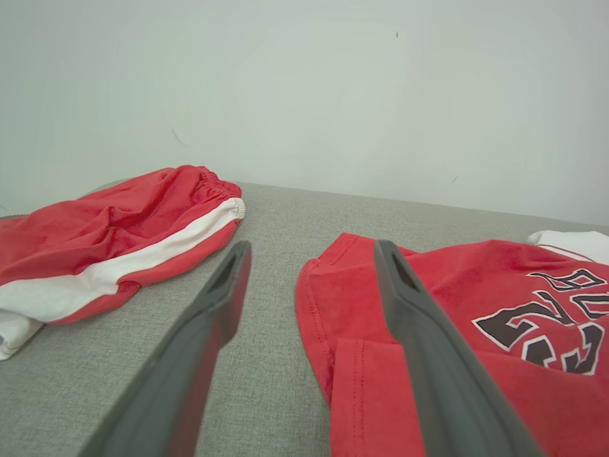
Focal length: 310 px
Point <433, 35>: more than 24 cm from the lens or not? Yes.
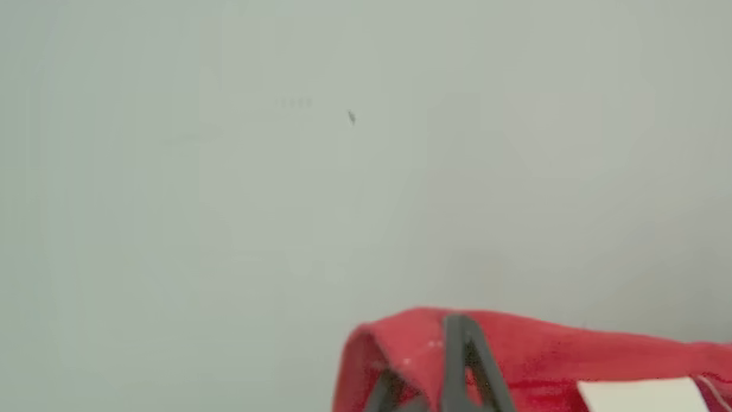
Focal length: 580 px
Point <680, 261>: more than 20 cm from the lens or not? Yes.
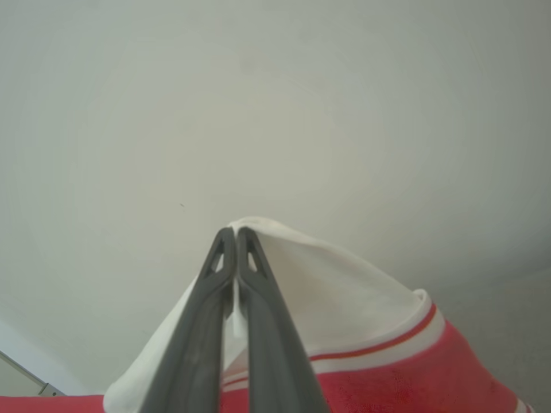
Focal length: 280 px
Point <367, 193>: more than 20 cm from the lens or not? Yes.
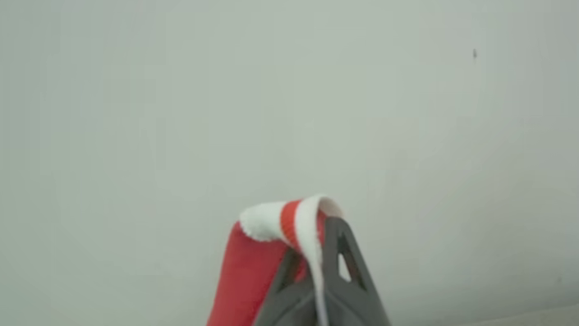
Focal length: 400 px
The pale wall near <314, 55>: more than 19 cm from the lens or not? Yes.
